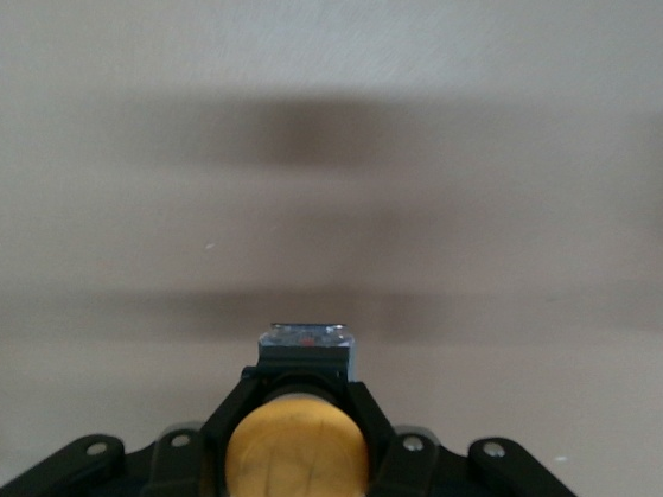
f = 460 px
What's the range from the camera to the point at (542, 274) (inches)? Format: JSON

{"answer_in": 9.0}

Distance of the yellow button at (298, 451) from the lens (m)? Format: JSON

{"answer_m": 0.122}

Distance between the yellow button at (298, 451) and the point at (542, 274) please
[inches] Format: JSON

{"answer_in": 6.4}

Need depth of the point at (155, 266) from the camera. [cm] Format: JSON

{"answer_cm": 22.9}

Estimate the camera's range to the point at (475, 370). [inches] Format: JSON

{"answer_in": 9.8}

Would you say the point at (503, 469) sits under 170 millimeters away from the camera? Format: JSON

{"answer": true}

